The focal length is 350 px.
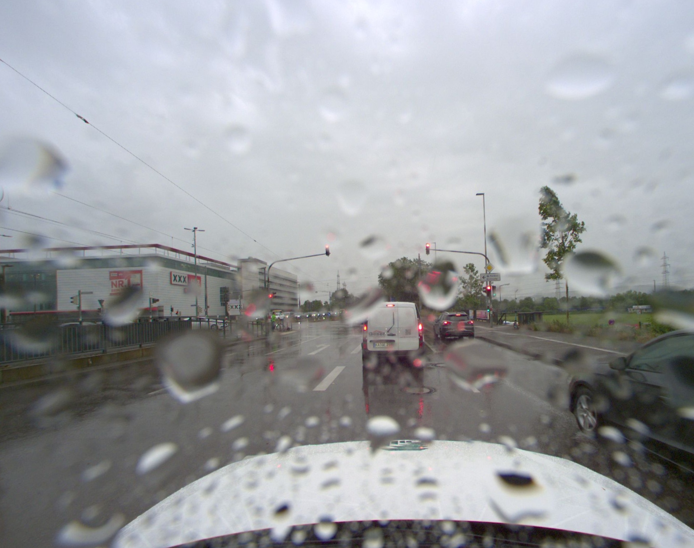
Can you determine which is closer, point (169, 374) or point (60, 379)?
point (60, 379)

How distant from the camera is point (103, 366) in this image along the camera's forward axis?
10.4 metres

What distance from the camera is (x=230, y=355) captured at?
61.0 feet

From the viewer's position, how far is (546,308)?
77.6ft

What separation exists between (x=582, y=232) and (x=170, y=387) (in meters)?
20.6

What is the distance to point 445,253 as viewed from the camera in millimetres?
26592

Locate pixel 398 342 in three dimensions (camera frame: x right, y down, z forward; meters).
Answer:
(1.43, 1.84, 9.20)

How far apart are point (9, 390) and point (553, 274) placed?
22.5 metres

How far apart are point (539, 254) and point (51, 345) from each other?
26019 mm

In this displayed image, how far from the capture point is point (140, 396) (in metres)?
12.1

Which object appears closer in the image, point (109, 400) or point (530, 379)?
point (530, 379)

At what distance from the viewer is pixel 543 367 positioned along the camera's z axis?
804cm

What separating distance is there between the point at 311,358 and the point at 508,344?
7755 millimetres

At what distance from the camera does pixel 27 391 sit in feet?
25.9

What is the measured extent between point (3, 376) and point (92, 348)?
236 cm

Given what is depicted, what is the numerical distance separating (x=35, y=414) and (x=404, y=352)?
8.74m

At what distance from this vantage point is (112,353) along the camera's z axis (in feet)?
36.2

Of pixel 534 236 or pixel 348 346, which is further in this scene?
pixel 534 236

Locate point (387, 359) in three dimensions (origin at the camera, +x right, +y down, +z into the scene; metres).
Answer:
(1.14, 2.29, 9.22)

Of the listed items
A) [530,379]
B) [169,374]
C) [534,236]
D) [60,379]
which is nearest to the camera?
[530,379]

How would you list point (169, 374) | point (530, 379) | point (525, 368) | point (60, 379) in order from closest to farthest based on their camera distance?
point (530, 379), point (525, 368), point (60, 379), point (169, 374)

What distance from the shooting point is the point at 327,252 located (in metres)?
27.2

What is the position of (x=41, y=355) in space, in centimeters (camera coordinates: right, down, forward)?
(-715, 198, 922)
